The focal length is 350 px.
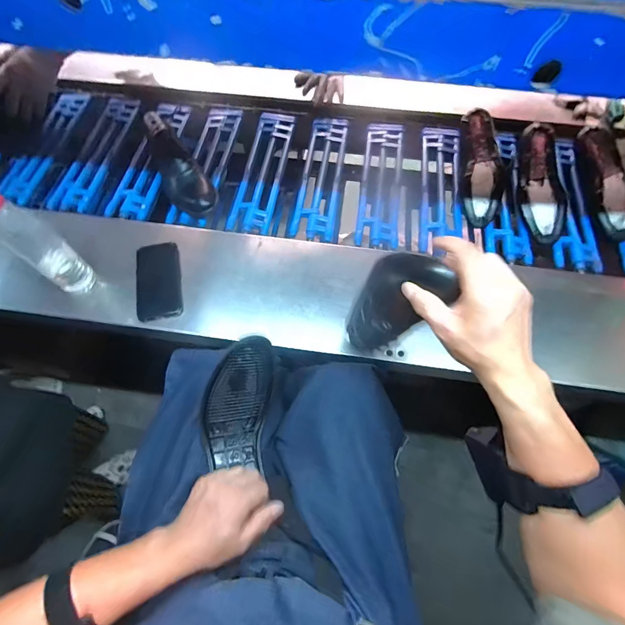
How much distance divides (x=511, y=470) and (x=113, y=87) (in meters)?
1.312

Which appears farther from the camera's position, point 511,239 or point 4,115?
point 4,115

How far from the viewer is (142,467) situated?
0.506 metres

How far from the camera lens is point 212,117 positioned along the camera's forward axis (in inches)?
38.67

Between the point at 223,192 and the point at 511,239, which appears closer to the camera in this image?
the point at 511,239

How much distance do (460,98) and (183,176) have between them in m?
0.789

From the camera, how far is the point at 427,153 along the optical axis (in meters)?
0.901

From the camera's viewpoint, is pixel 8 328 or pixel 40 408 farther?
pixel 8 328

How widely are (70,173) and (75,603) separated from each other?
903 mm

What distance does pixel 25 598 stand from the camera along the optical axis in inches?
12.55

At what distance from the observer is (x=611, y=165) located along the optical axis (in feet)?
2.595

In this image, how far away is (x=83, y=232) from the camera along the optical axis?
728 mm

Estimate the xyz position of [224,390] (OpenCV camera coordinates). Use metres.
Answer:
(-0.122, 0.109, 0.483)

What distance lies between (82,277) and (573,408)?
3.704 feet

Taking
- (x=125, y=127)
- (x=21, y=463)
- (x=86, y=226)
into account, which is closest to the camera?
(x=86, y=226)

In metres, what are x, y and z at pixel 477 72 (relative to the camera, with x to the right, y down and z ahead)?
(0.178, -0.258, 0.372)

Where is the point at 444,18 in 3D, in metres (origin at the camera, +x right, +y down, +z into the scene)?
(0.128, -0.284, 0.335)

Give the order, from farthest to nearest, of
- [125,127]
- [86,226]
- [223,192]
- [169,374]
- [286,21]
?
[223,192] → [125,127] → [86,226] → [169,374] → [286,21]

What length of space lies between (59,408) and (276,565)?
0.787m

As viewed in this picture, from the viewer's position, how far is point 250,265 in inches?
27.32

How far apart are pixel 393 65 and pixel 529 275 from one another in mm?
537

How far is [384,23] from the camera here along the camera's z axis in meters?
0.343

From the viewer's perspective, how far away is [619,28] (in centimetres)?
32.6
